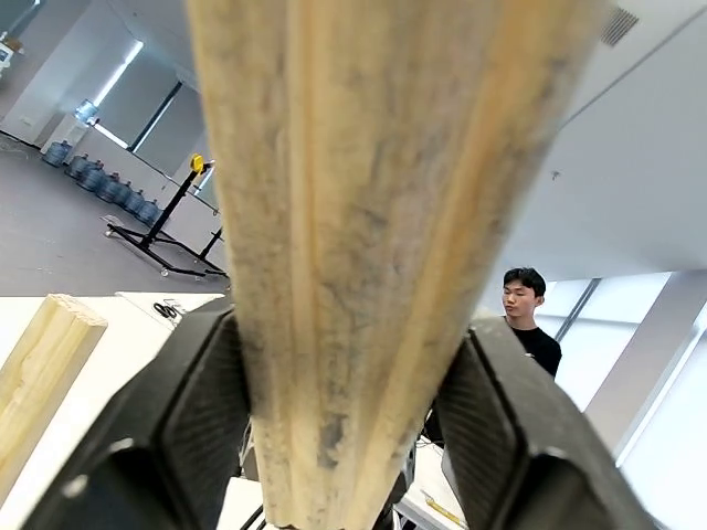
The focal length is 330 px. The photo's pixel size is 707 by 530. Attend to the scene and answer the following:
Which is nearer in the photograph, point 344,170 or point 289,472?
point 344,170

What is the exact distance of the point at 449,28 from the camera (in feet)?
0.12

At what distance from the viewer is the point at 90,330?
0.678 ft

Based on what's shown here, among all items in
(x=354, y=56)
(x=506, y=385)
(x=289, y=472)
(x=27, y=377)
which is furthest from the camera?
(x=27, y=377)

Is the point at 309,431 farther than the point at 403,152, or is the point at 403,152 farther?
the point at 309,431

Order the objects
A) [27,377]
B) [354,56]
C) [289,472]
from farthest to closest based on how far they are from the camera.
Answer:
[27,377] → [289,472] → [354,56]

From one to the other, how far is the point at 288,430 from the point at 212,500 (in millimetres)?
20

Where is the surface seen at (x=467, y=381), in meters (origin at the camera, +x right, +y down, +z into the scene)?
(0.022, 0.019, 0.065)

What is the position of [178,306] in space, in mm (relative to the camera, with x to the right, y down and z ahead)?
(-535, 74, 1023)

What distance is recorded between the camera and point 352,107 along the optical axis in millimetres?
40

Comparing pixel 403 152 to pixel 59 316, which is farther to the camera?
pixel 59 316

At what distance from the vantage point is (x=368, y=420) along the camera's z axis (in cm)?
7.5

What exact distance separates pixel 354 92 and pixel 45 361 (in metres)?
0.26

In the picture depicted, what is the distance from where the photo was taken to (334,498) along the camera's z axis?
92 mm

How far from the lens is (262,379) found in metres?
0.07

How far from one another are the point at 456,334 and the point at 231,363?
0.05 meters

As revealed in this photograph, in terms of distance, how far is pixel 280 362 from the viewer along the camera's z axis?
6.7cm

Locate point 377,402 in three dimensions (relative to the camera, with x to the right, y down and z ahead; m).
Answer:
(0.005, 0.026, 0.071)

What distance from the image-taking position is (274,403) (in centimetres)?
7.5

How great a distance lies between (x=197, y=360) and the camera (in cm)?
6.2

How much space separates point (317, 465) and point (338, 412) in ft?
0.07

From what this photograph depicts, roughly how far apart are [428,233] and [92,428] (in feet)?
0.20
